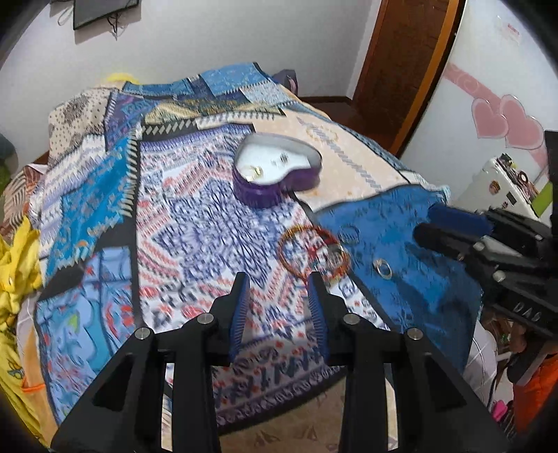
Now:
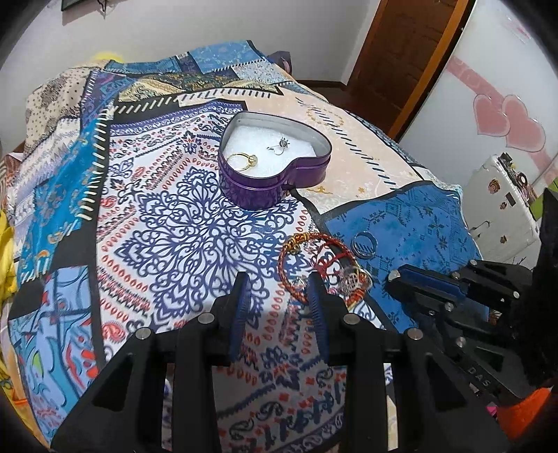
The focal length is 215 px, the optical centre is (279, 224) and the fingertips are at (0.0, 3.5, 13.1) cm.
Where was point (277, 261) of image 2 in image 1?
[277, 246]
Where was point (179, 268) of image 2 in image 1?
[202, 250]
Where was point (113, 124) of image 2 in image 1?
[142, 142]
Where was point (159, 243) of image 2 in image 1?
[186, 233]
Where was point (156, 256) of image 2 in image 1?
[184, 242]
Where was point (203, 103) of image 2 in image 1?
[218, 126]
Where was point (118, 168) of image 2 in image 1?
[149, 178]
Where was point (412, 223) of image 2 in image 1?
[393, 217]
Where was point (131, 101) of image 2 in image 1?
[156, 124]
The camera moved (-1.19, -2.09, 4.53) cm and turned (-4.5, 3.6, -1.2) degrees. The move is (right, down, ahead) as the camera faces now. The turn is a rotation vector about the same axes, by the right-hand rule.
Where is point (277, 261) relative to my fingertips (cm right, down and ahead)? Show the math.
Same point in image 1: (277, 246)
Lens distortion: small
With the camera's turn undone = (277, 246) rotated by (4.5, -3.6, 1.2) degrees = (263, 229)
Disparity in y = 229 - 261 = -32 px
Pixels from centre = 229 - 224 = 5 px
Depth = (focal length × move down - pixels from centre × move ahead) / disparity = (215 × (-2.09) - 5 × 4.53) / (-32) = (-449.35 - 22.65) / (-32) = -472 / (-32) = 14.8 cm
Right of the camera = (x - centre x) × depth / focal length = (277 - 279) × 14.8 / 215 = -0.1 cm
Down from the camera = (y - centre y) × depth / focal length = (261 - 224) × 14.8 / 215 = 2.5 cm
Offset = (right, down, depth) - fingertips = (-0.1, 2.5, 14.8) - (0.0, 3.5, 13.1) = (-0.1, -1.0, 1.7) cm
Would closing now pinch that exact spot? no
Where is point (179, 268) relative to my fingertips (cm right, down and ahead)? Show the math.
Same point in image 1: (202, 250)
Lens distortion: too large to triangulate
Estimated depth ≈ 12.5 cm
Right of the camera ≈ -6.4 cm
Down from the camera ≈ 2.8 cm
Offset = (right, down, depth) - fingertips = (-6.4, 2.8, 12.5) - (0.0, 3.5, 13.1) = (-6.4, -0.7, -0.6) cm
Would closing now pinch that exact spot? no
